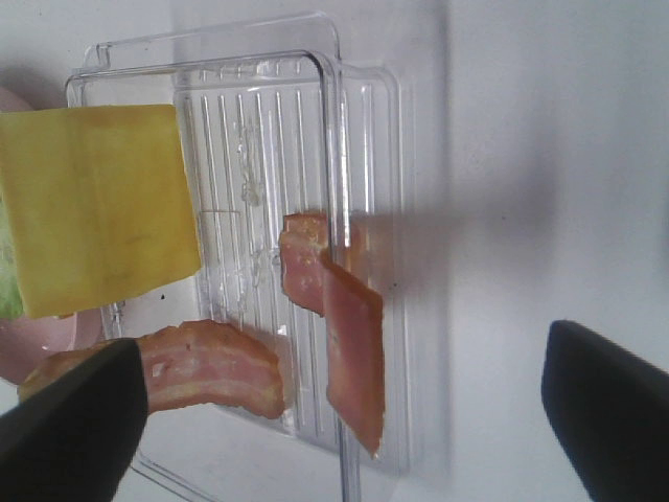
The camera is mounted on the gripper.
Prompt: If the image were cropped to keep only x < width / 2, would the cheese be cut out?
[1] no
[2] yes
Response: [1]

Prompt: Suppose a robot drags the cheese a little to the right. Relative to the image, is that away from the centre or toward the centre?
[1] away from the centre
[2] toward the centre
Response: [2]

